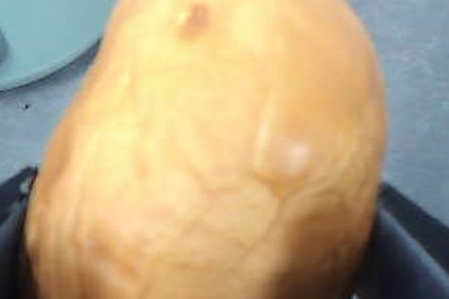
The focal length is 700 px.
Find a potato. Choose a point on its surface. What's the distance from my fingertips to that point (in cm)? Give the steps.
Where the fingertips would meet: pixel (202, 183), depth ≈ 13.4 cm
Potato: pixel (202, 207), depth ≈ 8.5 cm
Forward = object depth - fingertip depth = 8.5 - 13.4 = -4.9 cm
Right of the fingertips ≈ 0.0 cm
Down from the fingertips ≈ -0.7 cm
Total distance = sqrt(forward^2 + right^2 + down^2) = sqrt((-4.9)^2 + 0.0^2 + (-0.7)^2) = 4.9 cm
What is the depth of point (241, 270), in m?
0.086
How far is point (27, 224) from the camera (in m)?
0.114
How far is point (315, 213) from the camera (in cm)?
9.0
